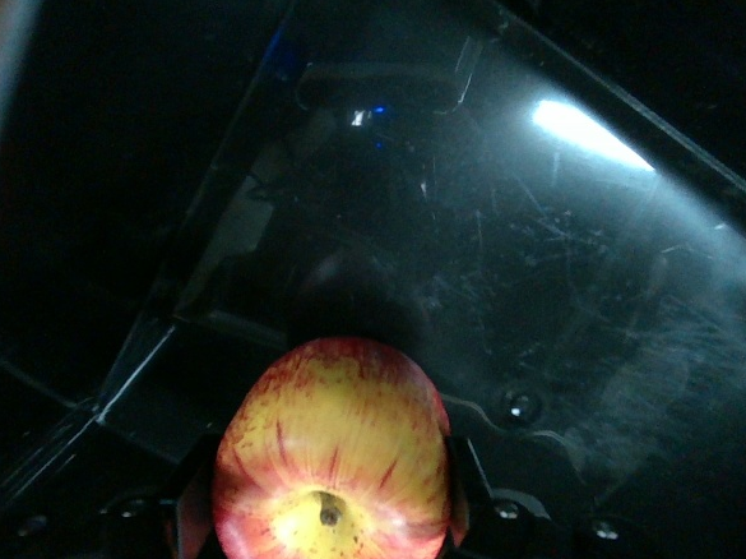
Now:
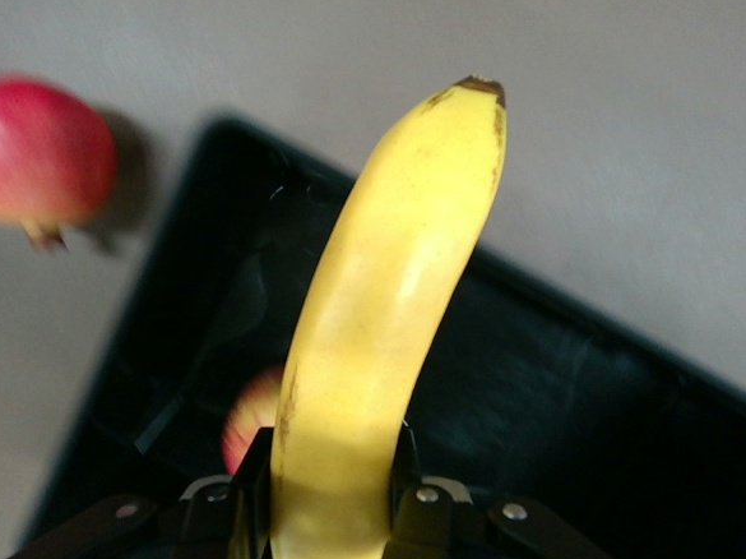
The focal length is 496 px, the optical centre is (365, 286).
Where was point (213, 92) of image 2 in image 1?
out of view
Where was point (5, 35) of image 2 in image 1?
out of view
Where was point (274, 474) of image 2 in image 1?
on the gripper
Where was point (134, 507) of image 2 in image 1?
on the gripper
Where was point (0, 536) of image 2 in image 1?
out of view
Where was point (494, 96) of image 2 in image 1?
out of view
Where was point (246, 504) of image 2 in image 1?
on the gripper
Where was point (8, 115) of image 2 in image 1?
out of view
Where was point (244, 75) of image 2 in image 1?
out of view
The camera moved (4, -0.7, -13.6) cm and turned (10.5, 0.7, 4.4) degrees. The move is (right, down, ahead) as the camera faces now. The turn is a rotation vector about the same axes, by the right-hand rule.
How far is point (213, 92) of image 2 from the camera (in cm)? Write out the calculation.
Match in image 1: out of view, so can't triangulate
Estimated depth ≈ 28.8 cm
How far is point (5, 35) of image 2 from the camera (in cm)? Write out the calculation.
Match in image 1: out of view, so can't triangulate
Estimated depth ≈ 28.5 cm
